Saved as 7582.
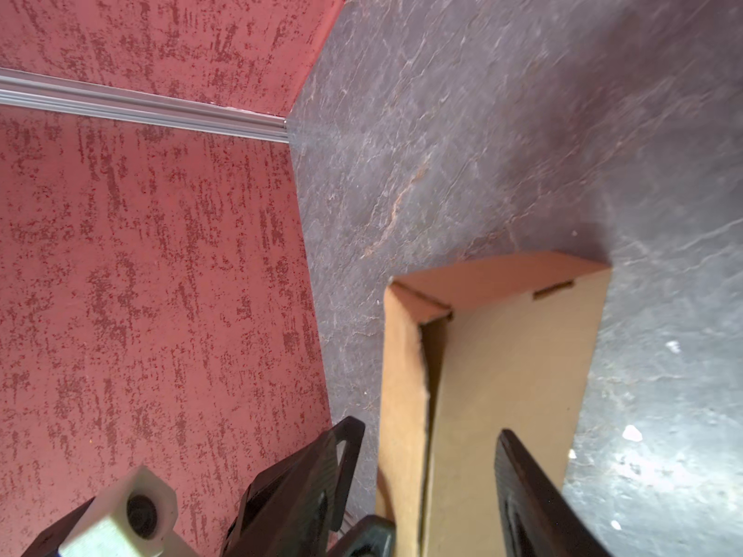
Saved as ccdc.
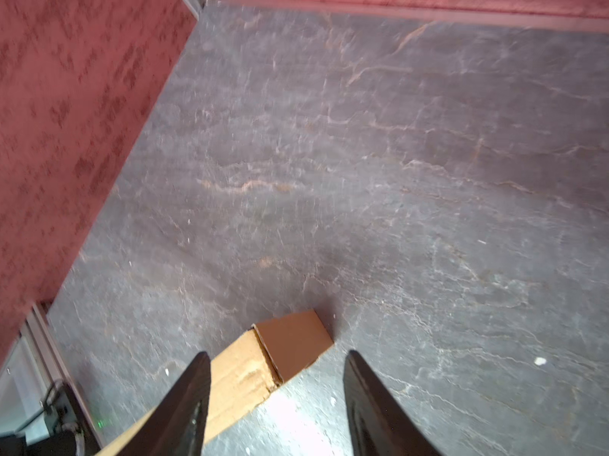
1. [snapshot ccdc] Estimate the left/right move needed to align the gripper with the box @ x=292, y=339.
17 millimeters to the right, approximately.
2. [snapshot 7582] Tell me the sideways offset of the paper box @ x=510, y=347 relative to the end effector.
Close to 45 millimeters to the right.
